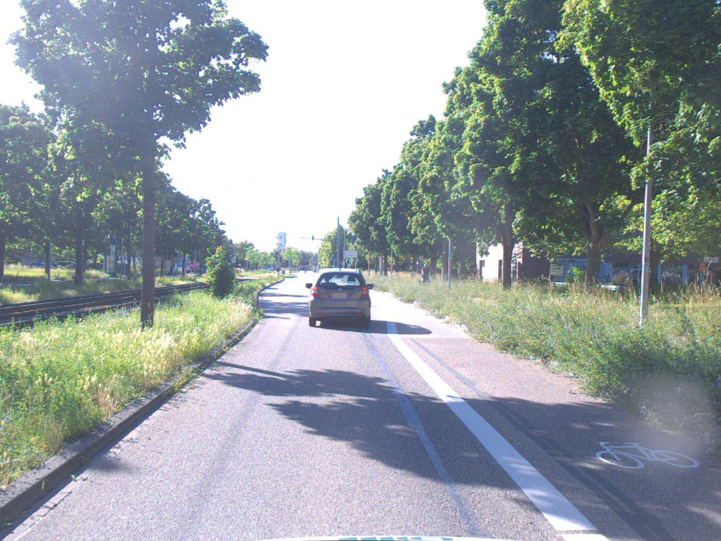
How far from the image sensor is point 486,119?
963 inches

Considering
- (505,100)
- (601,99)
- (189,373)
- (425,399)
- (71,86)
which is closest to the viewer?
(425,399)

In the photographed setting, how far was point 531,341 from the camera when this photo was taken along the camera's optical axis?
1237 centimetres

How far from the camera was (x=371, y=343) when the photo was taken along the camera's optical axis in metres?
14.9

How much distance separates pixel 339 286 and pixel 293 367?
7400 millimetres

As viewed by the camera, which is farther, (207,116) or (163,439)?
(207,116)

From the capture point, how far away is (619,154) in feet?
71.6

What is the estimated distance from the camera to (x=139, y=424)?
274 inches

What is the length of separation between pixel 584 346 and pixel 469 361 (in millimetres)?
2287

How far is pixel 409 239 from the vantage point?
5977 cm

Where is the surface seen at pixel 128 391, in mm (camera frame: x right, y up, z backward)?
(-2508, -1253, -7858)

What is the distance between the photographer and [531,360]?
12.2 meters

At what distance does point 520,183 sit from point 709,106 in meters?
10.2

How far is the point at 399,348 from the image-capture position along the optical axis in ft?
46.2

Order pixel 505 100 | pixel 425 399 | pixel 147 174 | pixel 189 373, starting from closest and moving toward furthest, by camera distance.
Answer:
1. pixel 425 399
2. pixel 189 373
3. pixel 147 174
4. pixel 505 100

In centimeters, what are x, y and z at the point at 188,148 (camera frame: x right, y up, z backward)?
(-326, 221, -1379)

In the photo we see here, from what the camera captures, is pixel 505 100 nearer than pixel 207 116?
No

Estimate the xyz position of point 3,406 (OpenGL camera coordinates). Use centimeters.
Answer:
(-296, -108, -602)

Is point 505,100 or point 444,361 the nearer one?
point 444,361

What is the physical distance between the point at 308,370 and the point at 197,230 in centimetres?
6767

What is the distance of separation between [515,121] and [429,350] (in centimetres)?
1715

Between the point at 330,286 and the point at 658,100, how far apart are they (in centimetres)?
882

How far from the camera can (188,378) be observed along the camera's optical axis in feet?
31.4
